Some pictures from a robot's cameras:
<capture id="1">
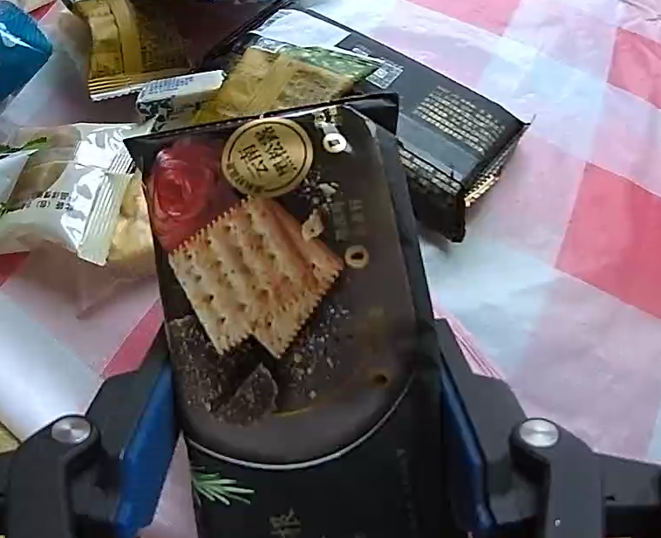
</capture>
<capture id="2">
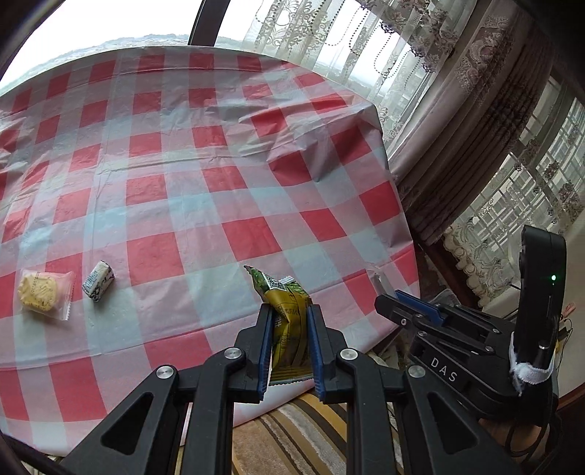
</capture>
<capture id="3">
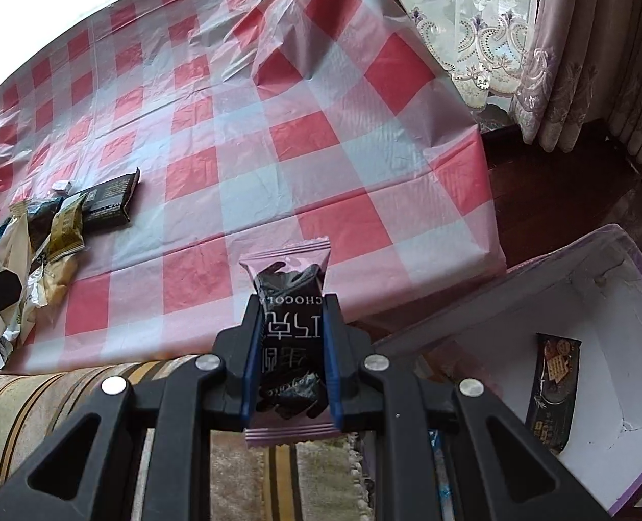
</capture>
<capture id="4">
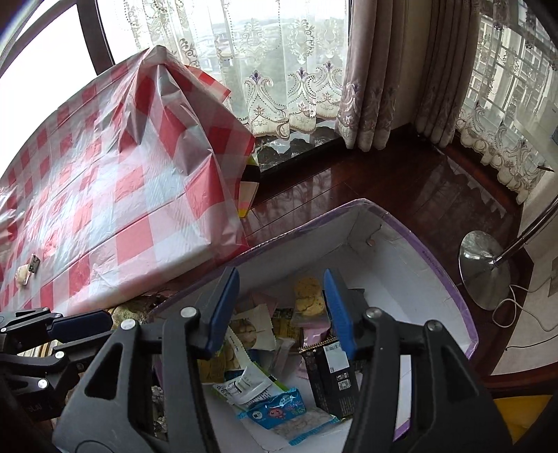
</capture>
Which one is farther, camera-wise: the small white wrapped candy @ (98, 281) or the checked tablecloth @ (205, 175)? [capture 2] the checked tablecloth
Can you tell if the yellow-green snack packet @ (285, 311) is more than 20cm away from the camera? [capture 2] nope
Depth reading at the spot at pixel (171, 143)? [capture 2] 29.9cm
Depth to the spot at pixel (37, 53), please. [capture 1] 17.2cm
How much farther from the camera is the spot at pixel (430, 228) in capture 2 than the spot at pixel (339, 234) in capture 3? 123.5cm
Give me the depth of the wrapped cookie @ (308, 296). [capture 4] 27.8cm
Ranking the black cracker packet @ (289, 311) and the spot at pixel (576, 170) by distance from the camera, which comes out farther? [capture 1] the spot at pixel (576, 170)
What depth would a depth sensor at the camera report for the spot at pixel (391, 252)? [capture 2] 32.9cm
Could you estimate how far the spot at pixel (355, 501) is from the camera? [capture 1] 9.5cm
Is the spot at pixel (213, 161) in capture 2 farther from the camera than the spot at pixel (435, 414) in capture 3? yep
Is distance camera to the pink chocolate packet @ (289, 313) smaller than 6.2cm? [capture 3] nope
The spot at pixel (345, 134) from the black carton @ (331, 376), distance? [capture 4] 105.0cm
